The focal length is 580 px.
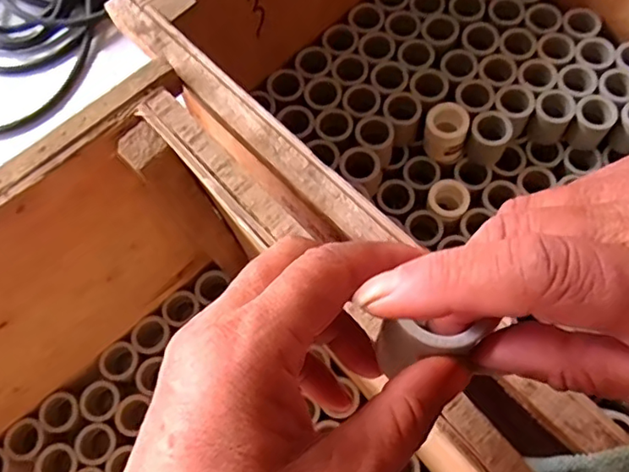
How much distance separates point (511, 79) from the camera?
1.585 feet

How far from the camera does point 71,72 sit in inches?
26.51

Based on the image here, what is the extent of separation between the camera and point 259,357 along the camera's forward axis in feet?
0.483

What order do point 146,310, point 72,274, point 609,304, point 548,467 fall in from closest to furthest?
point 609,304, point 548,467, point 72,274, point 146,310

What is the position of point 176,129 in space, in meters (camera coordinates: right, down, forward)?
(-0.073, -0.056, 0.312)

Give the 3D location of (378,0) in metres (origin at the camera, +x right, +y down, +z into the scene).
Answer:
(0.058, -0.213, 0.524)

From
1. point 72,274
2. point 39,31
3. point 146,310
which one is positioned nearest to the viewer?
point 72,274

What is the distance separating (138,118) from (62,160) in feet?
0.147

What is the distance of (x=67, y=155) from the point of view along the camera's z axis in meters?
0.312

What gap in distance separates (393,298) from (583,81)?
417mm

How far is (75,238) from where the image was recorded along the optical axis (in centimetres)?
37.5

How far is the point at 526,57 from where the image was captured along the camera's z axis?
0.497 metres

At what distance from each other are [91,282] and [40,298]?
3.5cm

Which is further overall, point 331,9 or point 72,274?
point 331,9

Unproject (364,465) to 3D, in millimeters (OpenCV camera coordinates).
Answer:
(14, 61, 155)

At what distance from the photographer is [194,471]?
0.140 metres

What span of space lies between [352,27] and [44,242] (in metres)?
0.314

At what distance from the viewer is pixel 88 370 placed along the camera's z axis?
1.626 feet

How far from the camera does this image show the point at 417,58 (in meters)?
0.504

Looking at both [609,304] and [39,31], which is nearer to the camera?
[609,304]

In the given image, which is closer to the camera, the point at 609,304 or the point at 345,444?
the point at 609,304

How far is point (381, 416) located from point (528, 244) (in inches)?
2.50

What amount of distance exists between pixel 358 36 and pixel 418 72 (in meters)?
0.062
